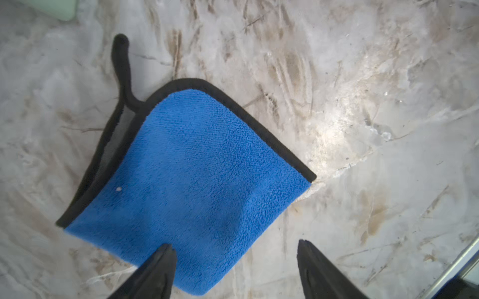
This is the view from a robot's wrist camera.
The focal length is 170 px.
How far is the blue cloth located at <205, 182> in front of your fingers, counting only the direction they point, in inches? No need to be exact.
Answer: 2 in
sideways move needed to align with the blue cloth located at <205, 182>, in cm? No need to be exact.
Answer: Left: 3 cm
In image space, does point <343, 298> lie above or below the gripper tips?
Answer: Below
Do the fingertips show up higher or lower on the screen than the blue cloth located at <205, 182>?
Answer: Lower
